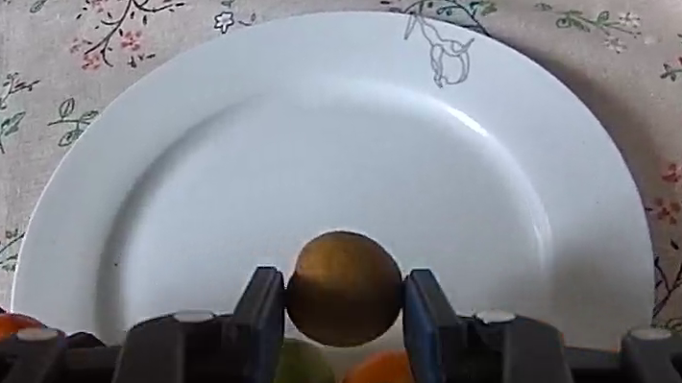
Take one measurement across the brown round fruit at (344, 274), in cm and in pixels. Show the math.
Actual span: about 2.4 cm
Edges: (344, 230), (344, 347)
Span in pixels = 347 - 230 = 117 px
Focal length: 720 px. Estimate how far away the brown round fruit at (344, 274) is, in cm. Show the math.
Depth = focal length * actual span / span in pixels = 720 * 2.4 / 117 = 14.8 cm
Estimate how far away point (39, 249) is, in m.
0.230
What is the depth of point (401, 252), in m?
0.223
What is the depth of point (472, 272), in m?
0.215
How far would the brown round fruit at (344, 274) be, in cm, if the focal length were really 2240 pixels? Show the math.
Depth = focal length * actual span / span in pixels = 2240 * 2.4 / 117 = 45.9 cm
